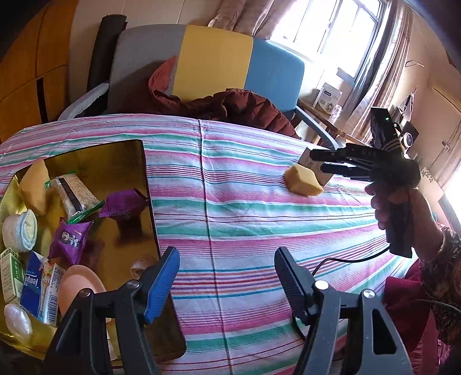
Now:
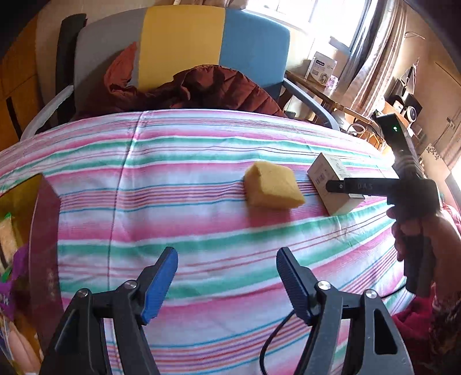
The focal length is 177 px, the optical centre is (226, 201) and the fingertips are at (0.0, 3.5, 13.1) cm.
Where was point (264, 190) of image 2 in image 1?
[302, 180]
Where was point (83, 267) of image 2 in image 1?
[180, 215]
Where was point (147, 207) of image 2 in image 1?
[228, 182]
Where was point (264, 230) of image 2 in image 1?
[300, 205]
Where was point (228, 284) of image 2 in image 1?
[287, 230]
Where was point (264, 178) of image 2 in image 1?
[300, 173]
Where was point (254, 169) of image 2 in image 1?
[292, 168]
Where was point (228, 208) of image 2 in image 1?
[278, 190]
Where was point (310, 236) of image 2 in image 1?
[327, 214]
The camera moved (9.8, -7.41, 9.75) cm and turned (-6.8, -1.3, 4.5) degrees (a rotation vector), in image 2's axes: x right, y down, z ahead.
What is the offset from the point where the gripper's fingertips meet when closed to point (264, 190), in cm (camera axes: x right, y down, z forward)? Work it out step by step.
Same point in image 1: (302, 180)
Lens distortion: too large to triangulate
Depth by eye: about 20.1 cm
Right of the camera = (x - centre x) * depth / focal length = (264 - 226) * 20.1 / 177 = 4.3 cm
Down from the camera = (y - centre y) * depth / focal length = (190 - 201) * 20.1 / 177 = -1.2 cm
Offset = (right, down, depth) - fingertips = (4.3, -1.2, 20.1) - (0.0, 3.5, 13.1) = (4.3, -4.7, 7.0) cm
Between the fingers? no
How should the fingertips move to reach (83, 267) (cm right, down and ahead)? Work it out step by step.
Same point in image 1: (180, 215)
Lens distortion: too large to triangulate
Depth by eye: about 13.2 cm
Right of the camera: about -15.2 cm
Down from the camera: about 7.0 cm
Offset = (right, down, depth) - fingertips = (-15.2, 7.0, 13.2) - (0.0, 3.5, 13.1) = (-15.2, 3.5, 0.1) cm
Between the fingers? no
